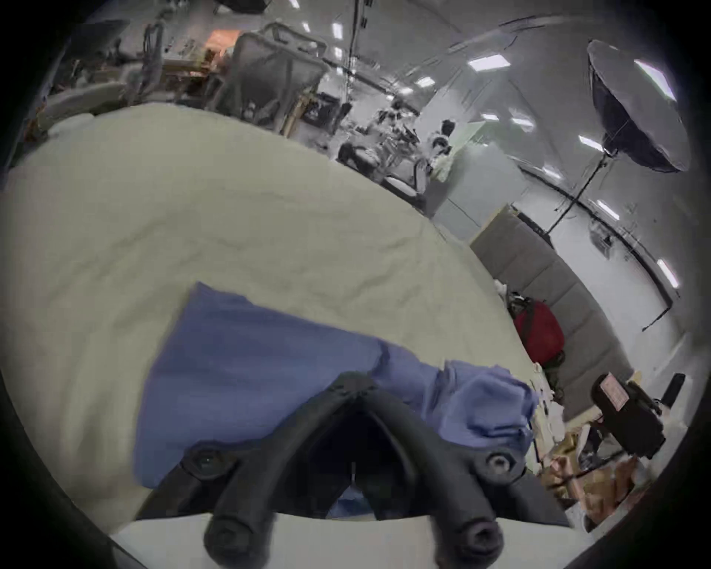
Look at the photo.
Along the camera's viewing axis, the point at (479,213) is 2906 millimetres out.
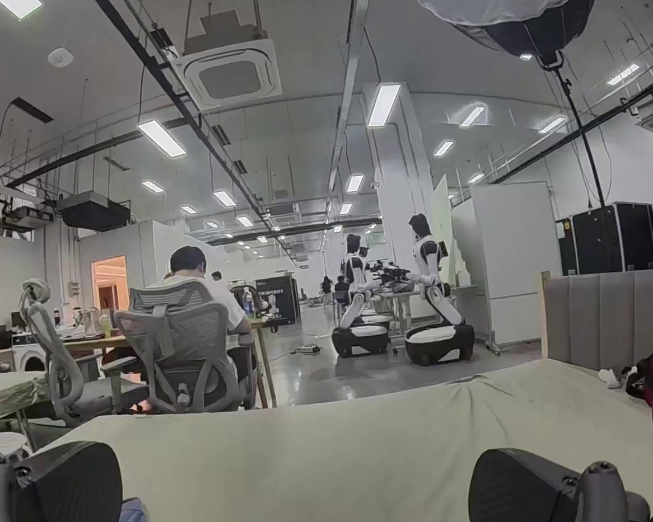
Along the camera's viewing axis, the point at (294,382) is 3054 millimetres out.
